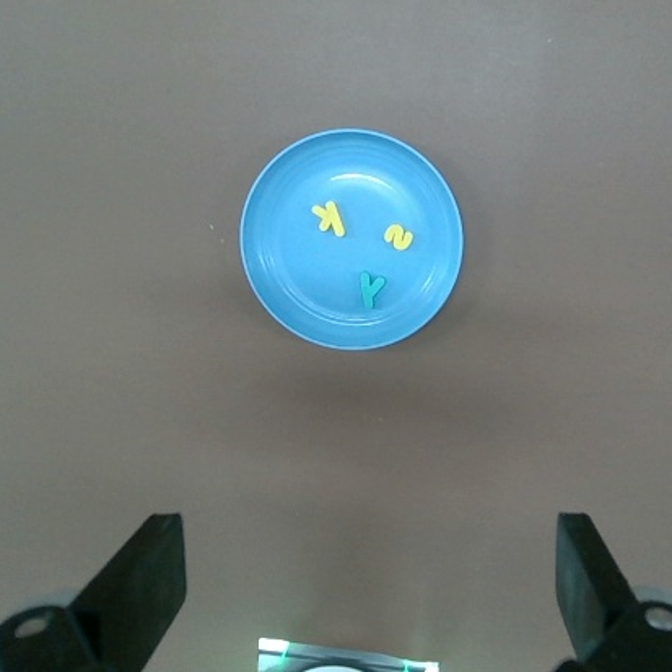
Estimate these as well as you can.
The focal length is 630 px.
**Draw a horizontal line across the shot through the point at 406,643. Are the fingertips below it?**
No

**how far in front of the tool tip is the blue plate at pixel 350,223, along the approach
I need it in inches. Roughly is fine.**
Around 17 in

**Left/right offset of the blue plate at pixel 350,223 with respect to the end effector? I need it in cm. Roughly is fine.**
5 cm to the left

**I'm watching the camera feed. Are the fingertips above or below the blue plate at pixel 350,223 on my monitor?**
Below

